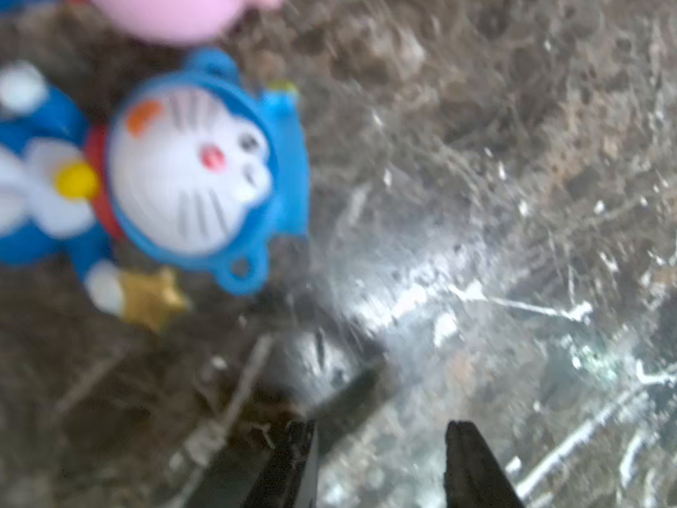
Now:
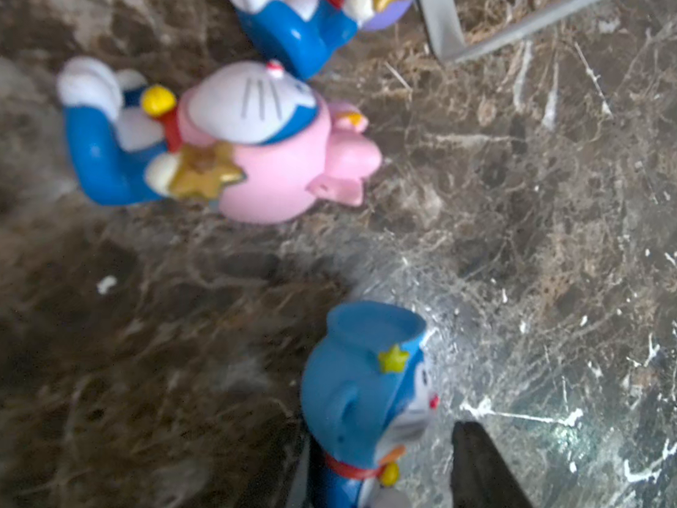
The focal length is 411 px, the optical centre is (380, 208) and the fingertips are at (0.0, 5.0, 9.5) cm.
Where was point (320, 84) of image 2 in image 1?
out of view
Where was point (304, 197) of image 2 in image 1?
[208, 0]
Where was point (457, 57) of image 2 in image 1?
out of view
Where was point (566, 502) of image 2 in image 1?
[566, 397]
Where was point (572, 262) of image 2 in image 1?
[589, 138]
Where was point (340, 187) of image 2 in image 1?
out of view
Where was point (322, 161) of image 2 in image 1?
out of view
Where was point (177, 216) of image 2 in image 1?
[81, 39]
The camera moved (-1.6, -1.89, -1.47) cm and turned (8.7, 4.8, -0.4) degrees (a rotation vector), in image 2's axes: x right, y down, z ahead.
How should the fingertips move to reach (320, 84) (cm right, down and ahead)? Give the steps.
Match in image 1: out of view, so can't triangulate
Depth by eye ≈ 10.2 cm
Right of the camera ≈ -1.5 cm
Down from the camera ≈ -2.9 cm
Offset = (right, down, depth) - fingertips = (-1.5, -2.9, 10.2) - (0.0, 5.0, 9.5) = (-1.5, -7.9, 0.7) cm
If I closed now, would that point be between the fingertips? no
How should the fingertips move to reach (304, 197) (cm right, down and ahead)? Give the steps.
Match in image 1: (208, 0)
Lens distortion: small
With the camera's turn undone = (208, 0) rotated by (-8.7, -4.8, 0.4) degrees = (180, 66)
Shift in y = 66 - 197 = -131 px
Pixels from centre = 66 - 208 = -142 px
Depth = (focal length × move down - pixels from centre × move ahead) / shift = (411 × (-1.89) - (-142) × (-1.47)) / (-131) = (-776.79 - 208.74) / (-131) = -985.53 / (-131) = 7.5 cm
Right of the camera = (x - centre x) × depth / focal length = (304 - 380) × 7.5 / 411 = -1.4 cm
Down from the camera = (y - centre y) × depth / focal length = (197 - 208) × 7.5 / 411 = -0.2 cm
Offset = (right, down, depth) - fingertips = (-1.4, -0.2, 7.5) - (0.0, 5.0, 9.5) = (-1.4, -5.2, -2.0) cm
If I closed now, would that point be between the fingertips? no
